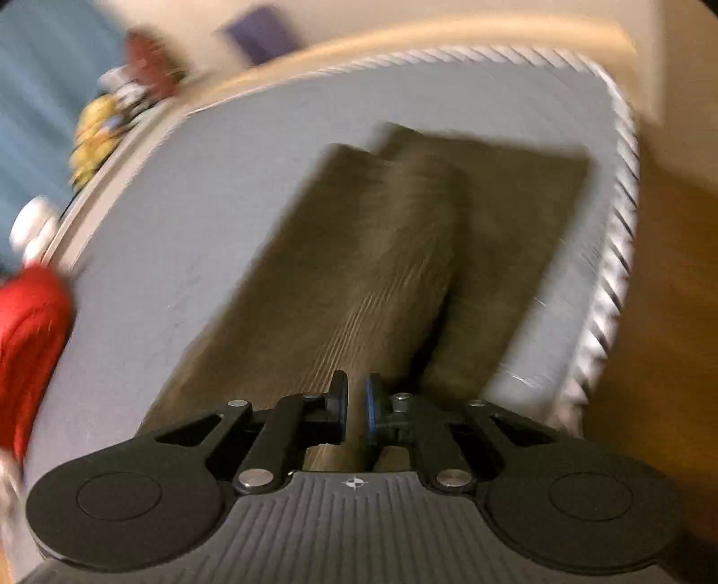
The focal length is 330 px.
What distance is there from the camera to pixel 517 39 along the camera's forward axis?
0.317 m

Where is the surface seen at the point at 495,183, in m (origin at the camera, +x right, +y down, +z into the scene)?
(0.112, -0.101, 0.249)

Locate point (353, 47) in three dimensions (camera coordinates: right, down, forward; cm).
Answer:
(-1.2, -51.3, 52.4)

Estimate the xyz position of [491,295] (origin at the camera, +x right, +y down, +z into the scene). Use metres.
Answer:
(0.087, -0.007, 0.210)

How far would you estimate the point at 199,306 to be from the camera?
378 mm

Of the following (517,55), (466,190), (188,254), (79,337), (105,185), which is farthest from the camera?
(105,185)

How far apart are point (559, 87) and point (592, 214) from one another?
8.23 inches

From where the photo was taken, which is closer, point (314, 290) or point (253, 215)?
point (314, 290)

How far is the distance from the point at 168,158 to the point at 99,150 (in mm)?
578

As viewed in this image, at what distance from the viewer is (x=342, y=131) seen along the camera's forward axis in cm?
42.0

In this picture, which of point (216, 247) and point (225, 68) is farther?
point (225, 68)

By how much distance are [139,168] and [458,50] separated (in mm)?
1332

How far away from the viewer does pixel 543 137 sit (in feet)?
0.834

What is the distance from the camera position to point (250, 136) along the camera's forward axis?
1.949 feet

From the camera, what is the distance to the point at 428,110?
35.6cm

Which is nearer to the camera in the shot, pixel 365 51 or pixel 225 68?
pixel 365 51

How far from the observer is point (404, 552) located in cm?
4.3

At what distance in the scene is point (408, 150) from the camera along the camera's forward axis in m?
0.304

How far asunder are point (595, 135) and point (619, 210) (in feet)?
0.325

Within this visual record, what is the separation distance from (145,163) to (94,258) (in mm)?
511

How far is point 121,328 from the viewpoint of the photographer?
490mm

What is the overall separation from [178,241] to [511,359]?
541 millimetres

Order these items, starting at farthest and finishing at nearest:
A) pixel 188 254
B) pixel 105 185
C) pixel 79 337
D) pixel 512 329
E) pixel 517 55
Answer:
pixel 105 185, pixel 79 337, pixel 188 254, pixel 517 55, pixel 512 329
